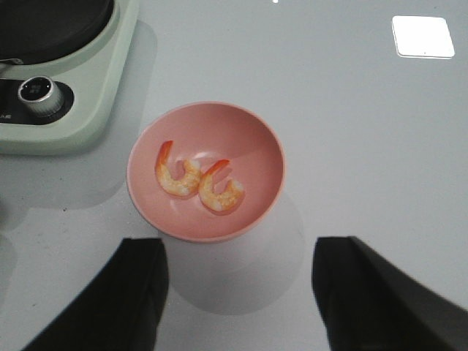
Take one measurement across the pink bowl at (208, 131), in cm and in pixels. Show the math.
Physical span ≈ 13.2 cm
Edge pixels: (127, 171), (284, 171)
Span in the image = 284 - 127 = 157 px
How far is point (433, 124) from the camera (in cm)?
39.1
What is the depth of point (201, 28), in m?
0.472
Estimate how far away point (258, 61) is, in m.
0.442
